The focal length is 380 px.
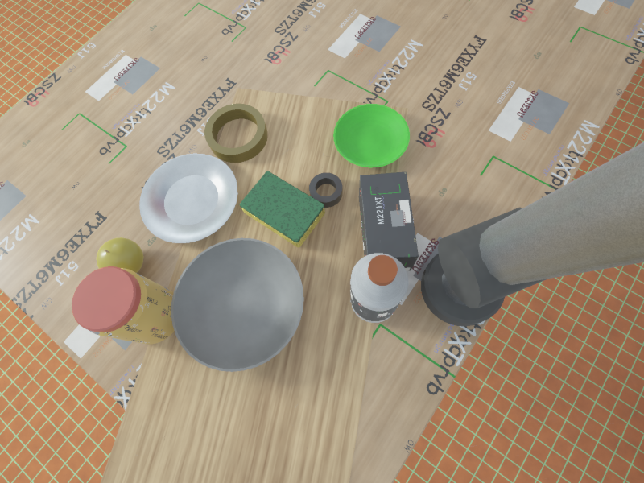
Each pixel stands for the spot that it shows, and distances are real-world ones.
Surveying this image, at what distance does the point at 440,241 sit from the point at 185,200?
1.326 ft

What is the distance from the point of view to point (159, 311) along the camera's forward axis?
48.1cm

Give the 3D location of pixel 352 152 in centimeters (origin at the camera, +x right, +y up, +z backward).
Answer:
(5.0, 14.4, -61.6)

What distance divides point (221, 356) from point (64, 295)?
271 mm

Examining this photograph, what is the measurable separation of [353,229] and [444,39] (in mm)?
406

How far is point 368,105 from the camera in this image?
624 mm

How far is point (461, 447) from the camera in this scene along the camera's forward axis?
1214 mm

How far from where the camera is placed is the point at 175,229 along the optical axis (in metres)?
0.584

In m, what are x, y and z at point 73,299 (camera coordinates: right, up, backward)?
(-0.283, -0.067, -0.434)

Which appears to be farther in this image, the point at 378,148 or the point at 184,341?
the point at 378,148

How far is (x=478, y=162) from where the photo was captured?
1.970 ft

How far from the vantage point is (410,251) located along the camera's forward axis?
0.485 metres

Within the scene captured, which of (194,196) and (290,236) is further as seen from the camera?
(194,196)

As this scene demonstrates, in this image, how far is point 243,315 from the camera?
0.536m

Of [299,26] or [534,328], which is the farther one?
[534,328]

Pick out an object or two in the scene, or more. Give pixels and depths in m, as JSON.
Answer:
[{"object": "sponge", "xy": [282, 208], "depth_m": 0.563}, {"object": "plate", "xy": [188, 198], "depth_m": 0.608}, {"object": "bowl", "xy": [237, 304], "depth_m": 0.543}]

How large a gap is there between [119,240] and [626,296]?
1.590m

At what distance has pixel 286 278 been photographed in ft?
1.755
